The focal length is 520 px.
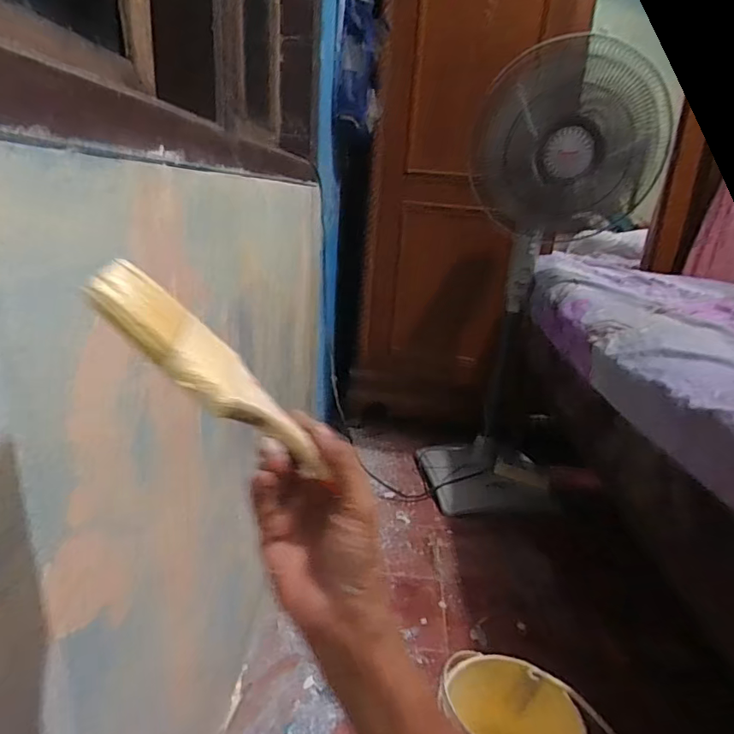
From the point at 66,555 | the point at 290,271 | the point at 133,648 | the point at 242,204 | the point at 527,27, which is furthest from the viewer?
the point at 527,27

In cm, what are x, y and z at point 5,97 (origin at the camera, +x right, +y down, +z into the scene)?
(-20.0, -14.9, 28.7)

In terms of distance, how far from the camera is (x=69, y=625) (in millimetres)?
389

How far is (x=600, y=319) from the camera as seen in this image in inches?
38.67

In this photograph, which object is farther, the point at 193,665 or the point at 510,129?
the point at 510,129

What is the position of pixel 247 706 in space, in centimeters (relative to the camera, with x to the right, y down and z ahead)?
(-19.4, 55.2, 84.3)

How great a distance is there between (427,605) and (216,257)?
2.671 feet

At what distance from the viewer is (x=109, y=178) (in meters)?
0.391

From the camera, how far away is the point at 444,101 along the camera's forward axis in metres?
1.408

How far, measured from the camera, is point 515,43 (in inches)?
48.80

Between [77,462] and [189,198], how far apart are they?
28.9 centimetres

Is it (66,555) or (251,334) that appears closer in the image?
(66,555)

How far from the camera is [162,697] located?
60.1 cm

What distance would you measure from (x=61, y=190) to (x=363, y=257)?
1.347m

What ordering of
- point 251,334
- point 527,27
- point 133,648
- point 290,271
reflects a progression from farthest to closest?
point 527,27 → point 290,271 → point 251,334 → point 133,648

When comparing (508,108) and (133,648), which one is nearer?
(133,648)

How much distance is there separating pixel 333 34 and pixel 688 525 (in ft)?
4.424

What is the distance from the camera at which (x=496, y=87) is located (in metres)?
1.118

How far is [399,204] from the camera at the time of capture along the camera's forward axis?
1.583 metres

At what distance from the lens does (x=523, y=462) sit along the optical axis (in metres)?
1.527

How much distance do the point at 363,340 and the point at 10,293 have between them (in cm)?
144.3

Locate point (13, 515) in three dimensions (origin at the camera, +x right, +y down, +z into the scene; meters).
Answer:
(-0.218, 0.091, 0.319)

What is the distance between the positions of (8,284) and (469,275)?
1.345m
